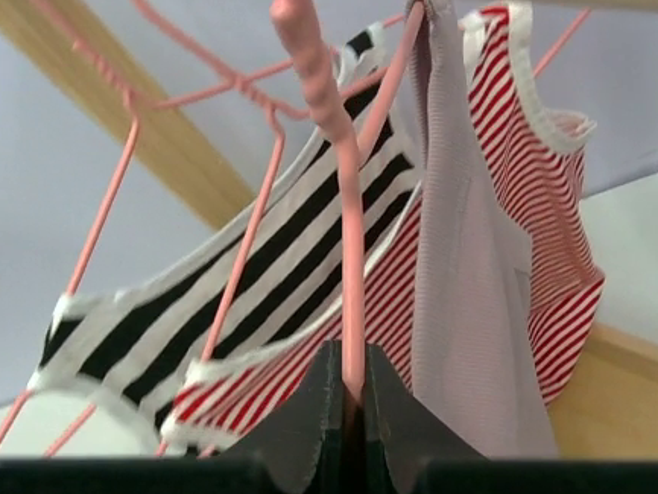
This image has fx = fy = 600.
Prompt: Is the camera more than 5 centimetres away from point x=371, y=414? True or false?
Response: True.

Prompt: Find the depth of point x=488, y=84. I need it in cm. Just the number.
Response: 31.5

Prompt: Estimate how far from the lens point x=646, y=306 is. I need it in cm. Just the number.
Response: 62.8

Prompt: is point x=652, y=231 nearer to camera compared to point x=382, y=285
True or false?
Response: False.

Prompt: Estimate how far from the lens point x=277, y=278 is. I need it in cm. Just the number.
Response: 42.8

Prompt: If I'm looking through this camera, how far away is point x=380, y=221? I need it in cm. Just the number.
Response: 49.5

Prompt: How far apart, point to point, are point x=382, y=285 and point x=646, y=306? I need it in cm. Just the number.
Response: 44.3

